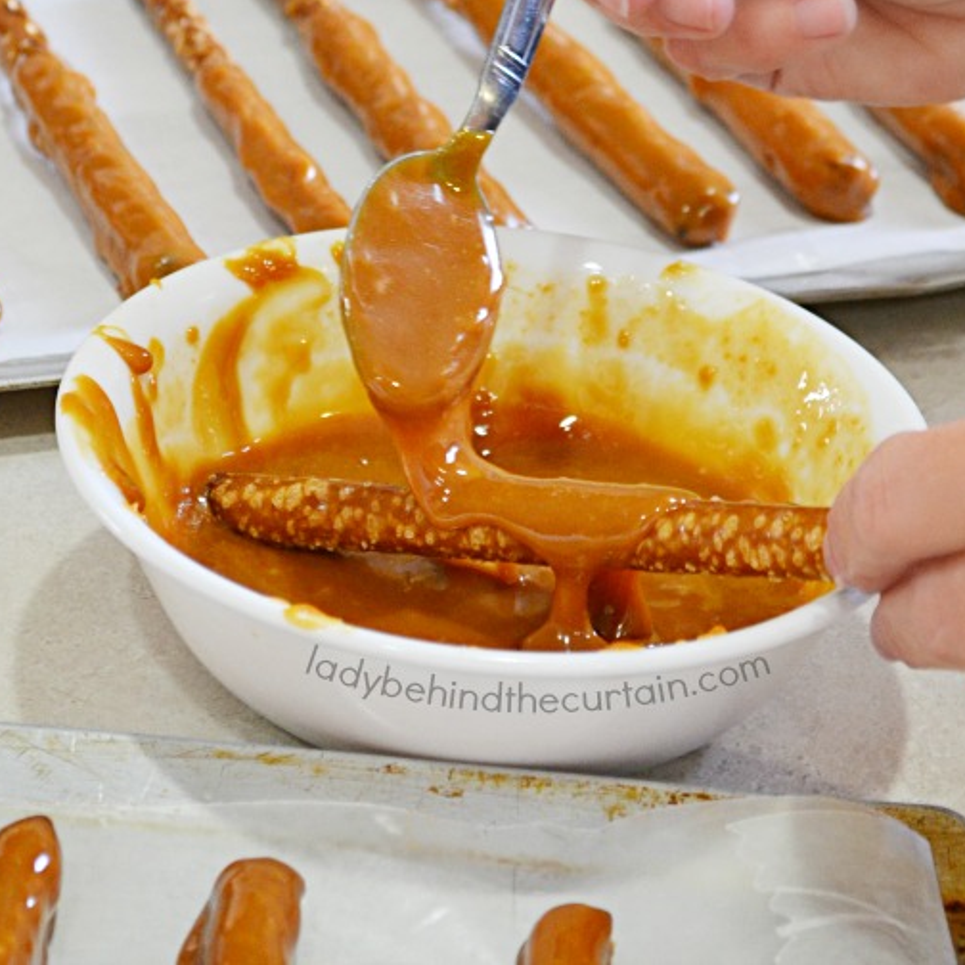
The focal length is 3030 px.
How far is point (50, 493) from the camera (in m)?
0.663
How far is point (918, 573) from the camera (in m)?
0.521
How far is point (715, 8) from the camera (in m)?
0.655
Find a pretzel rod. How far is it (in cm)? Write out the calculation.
Location: (487, 542)
Edge pixels: (211, 508), (820, 548)
Apparent size = sqrt((820 - 211)^2 + (548 - 508)^2) = 610 px
Real size ≈ 11.6 cm
Distance = focal length * real size / apparent size = 3030 * 11.6 / 610 = 57.6 cm
